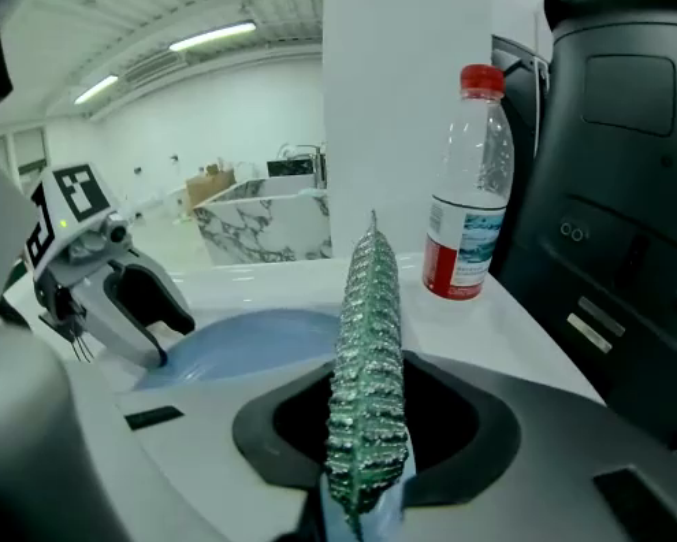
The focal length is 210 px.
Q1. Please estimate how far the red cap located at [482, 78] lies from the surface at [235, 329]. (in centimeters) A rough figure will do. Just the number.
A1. 30

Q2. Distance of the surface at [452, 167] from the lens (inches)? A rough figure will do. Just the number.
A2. 5

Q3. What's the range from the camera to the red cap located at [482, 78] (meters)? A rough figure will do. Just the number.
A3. 0.08

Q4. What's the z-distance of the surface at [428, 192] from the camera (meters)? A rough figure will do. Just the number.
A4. 0.28

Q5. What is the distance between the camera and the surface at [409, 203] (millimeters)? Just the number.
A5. 290

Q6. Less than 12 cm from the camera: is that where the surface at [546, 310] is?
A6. no

